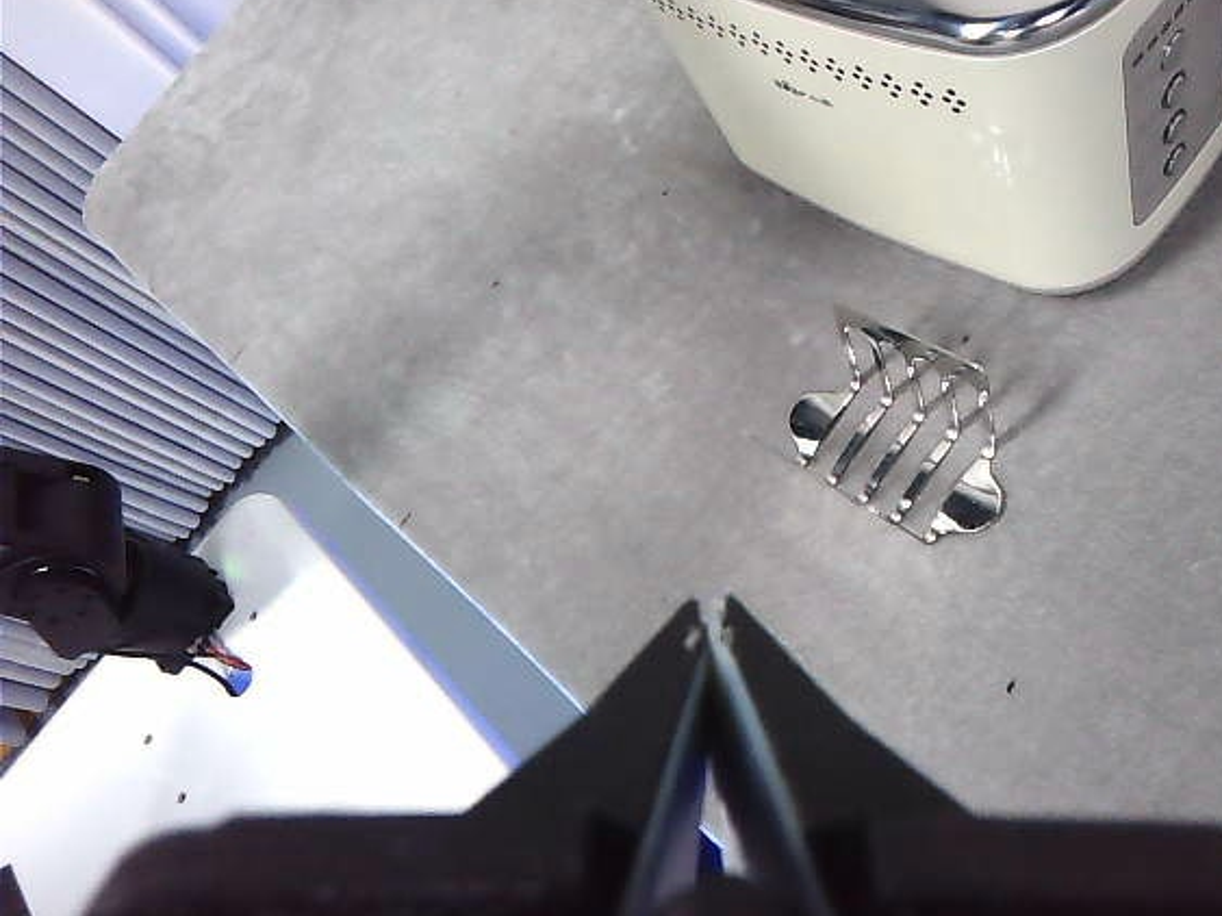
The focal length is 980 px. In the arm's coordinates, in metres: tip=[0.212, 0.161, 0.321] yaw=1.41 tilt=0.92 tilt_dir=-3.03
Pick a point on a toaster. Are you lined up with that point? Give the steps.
Toaster: at (1006, 92)
Going straight down, the gripper lands at: (981, 880)
Offset right in the image ≈ 0.055 m
Offset up in the image ≈ 0.229 m
Image right, in the arm's axes = (cos(yaw), sin(yaw)) = (cos(1.41), sin(1.41)) = (0.160, 0.987)
Image up, in the arm's axes = (-sin(yaw), cos(yaw)) = (-0.987, 0.160)
Move = offset right × image right + offset up × image up = 0.055 × (0.160, 0.987) + 0.229 × (-0.987, 0.160) = (-0.217, 0.091) m
Target = tip + move = (0.212, 0.161) + (-0.217, 0.091) = (-0.005, 0.252) m
Distance to move = √((-0.217)² + 0.091²) = 0.235 m
Lined up (within 0.02 m)? 0.235 ≥ 0.02, so no
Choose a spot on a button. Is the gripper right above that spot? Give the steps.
Button: at (1175, 48)
Going straight down, the gripper lands at: (981, 880)
Offset right in the image ≈ 0.114 m
Offset up in the image ≈ 0.253 m
Image right, in the arm's axes = (cos(yaw), sin(yaw)) = (cos(1.41), sin(1.41)) = (0.160, 0.987)
Image up, in the arm's axes = (-sin(yaw), cos(yaw)) = (-0.987, 0.160)
Move = offset right × image right + offset up × image up = 0.114 × (0.160, 0.987) + 0.253 × (-0.987, 0.160) = (-0.231, 0.153) m
Target = tip + move = (0.212, 0.161) + (-0.231, 0.153) = (-0.019, 0.314) m
Distance to move = √((-0.231)² + 0.153²) = 0.277 m
Lined up (within 0.02 m)? 0.277 ≥ 0.02, so no
